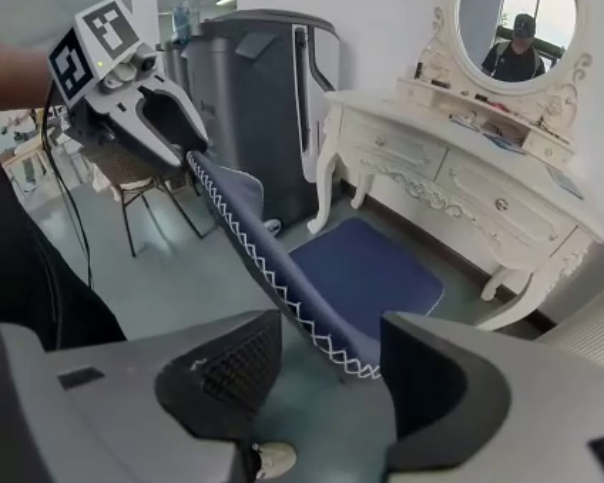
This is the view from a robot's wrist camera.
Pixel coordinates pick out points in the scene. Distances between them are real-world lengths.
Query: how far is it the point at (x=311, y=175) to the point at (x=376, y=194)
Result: 48.9 cm
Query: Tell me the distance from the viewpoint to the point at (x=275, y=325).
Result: 10.4 cm
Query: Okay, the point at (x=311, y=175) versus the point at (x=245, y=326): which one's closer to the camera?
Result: The point at (x=245, y=326)
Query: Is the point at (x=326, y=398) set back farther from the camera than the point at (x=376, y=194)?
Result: No
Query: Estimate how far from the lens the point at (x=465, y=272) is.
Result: 103.4 cm
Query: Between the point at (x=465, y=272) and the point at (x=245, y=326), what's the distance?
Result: 134.4 cm
